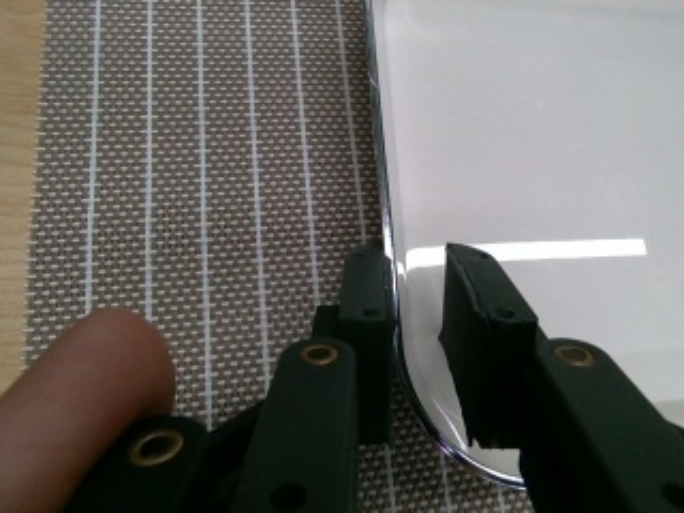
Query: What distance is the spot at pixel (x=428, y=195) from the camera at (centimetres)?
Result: approximately 11.0 centimetres
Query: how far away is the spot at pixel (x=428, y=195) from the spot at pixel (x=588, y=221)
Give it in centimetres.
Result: approximately 4.4 centimetres
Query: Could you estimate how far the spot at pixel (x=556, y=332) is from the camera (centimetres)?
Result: approximately 10.3 centimetres
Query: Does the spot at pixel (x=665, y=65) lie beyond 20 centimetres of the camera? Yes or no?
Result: no
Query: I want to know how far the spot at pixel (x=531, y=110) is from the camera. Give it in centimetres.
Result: approximately 12.4 centimetres
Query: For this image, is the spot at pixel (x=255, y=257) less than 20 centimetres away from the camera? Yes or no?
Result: yes
